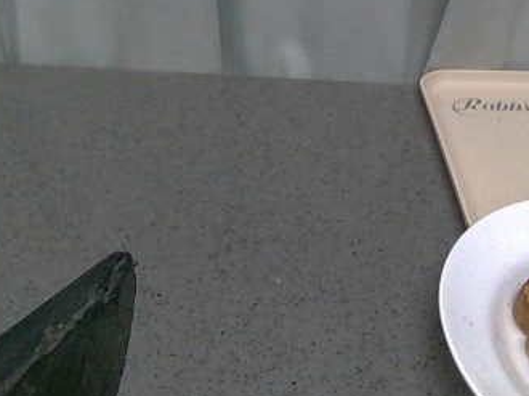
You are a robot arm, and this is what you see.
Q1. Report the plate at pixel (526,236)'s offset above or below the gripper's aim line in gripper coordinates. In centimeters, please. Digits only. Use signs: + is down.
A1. 18.9

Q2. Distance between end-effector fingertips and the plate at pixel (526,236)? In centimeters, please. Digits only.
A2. 34.3

